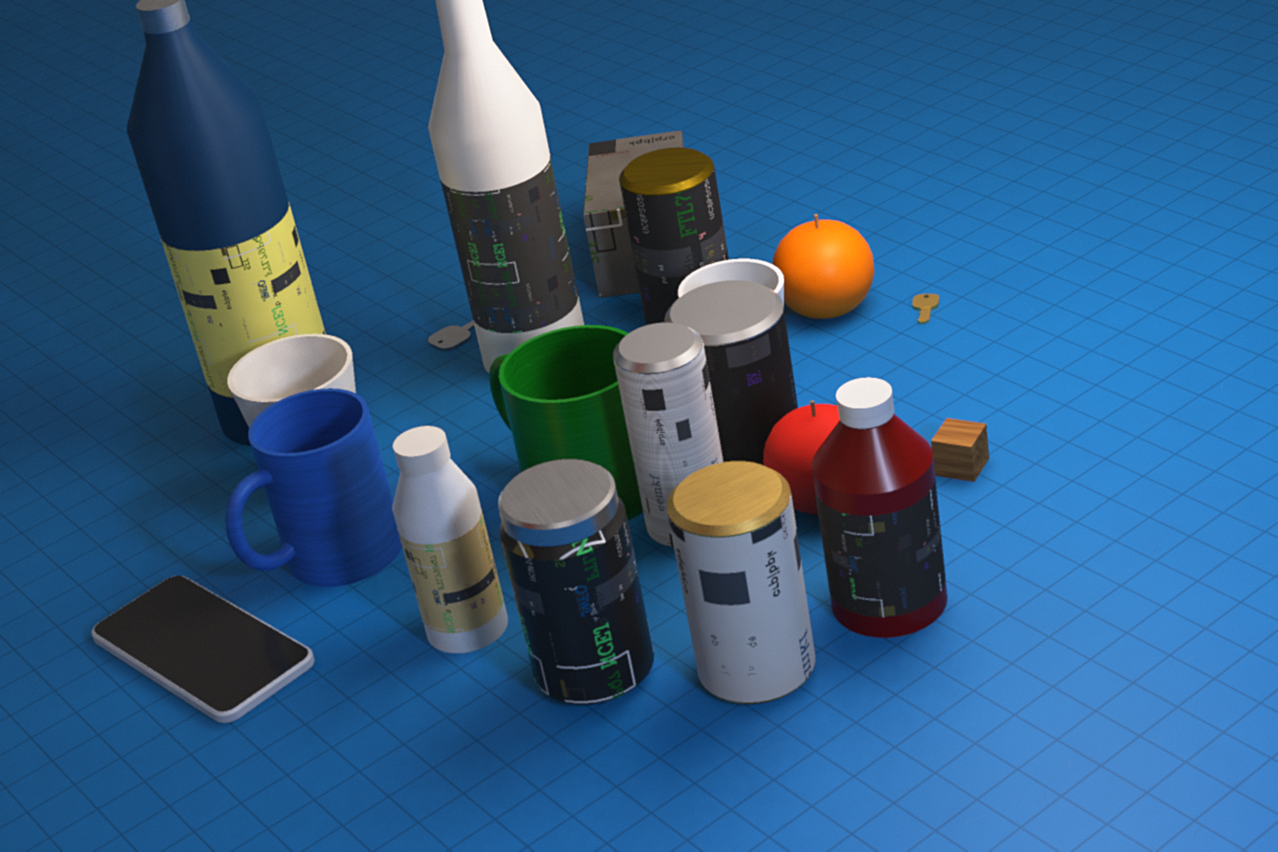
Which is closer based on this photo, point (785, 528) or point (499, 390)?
point (785, 528)

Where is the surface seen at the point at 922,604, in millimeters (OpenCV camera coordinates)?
(158, 99, 1194)

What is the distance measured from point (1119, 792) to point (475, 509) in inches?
15.29

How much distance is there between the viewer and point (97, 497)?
4.791ft

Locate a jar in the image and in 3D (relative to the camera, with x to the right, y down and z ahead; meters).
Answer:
(575, 582), at (-0.034, 0.083, 1.140)

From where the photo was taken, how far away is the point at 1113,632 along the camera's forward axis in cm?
117.4

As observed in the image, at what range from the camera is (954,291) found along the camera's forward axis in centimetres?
150.6

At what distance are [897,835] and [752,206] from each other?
2.307ft

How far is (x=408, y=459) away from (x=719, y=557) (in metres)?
0.193

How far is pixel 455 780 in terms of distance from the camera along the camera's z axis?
3.802ft

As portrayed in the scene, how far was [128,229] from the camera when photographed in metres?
1.810

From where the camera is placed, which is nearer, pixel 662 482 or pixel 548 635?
pixel 548 635

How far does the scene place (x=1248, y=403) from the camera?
1.335 metres

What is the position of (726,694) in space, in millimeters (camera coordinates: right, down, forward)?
(48, 147, 1169)

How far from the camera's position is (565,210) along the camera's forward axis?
1.710 m

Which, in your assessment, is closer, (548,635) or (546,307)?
(548,635)

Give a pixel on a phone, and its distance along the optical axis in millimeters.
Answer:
[203, 647], 1282 millimeters

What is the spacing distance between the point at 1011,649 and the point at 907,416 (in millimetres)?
247

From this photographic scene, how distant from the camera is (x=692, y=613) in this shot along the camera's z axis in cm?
115.3
